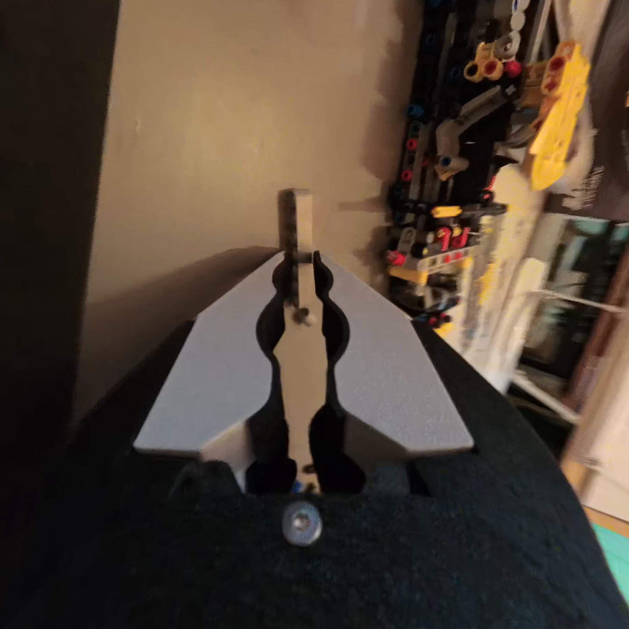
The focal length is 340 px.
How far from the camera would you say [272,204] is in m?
0.14

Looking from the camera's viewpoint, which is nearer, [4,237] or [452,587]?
[452,587]

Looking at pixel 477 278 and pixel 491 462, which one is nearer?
pixel 491 462

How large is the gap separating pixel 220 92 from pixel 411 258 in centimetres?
12.8

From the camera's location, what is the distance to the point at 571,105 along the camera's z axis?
158mm

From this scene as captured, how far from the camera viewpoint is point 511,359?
549 mm

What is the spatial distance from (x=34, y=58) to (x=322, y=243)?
0.396ft

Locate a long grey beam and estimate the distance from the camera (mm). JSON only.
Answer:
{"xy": [295, 224], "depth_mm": 144}

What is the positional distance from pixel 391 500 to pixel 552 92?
177 mm

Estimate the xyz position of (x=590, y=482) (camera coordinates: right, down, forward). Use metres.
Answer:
(0.315, 0.188, 0.404)

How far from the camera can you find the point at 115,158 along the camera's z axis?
0.09 meters

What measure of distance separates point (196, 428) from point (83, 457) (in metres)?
0.02

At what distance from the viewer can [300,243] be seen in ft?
0.49

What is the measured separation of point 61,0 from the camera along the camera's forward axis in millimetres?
61

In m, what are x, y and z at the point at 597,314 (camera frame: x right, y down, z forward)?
(1.259, -0.009, 1.524)

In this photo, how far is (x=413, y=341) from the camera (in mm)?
89

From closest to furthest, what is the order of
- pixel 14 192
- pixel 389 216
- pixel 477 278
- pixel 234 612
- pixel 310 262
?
pixel 234 612
pixel 14 192
pixel 310 262
pixel 389 216
pixel 477 278

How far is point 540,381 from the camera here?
6.407 feet

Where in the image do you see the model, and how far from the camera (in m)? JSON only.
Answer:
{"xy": [470, 133], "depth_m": 0.186}
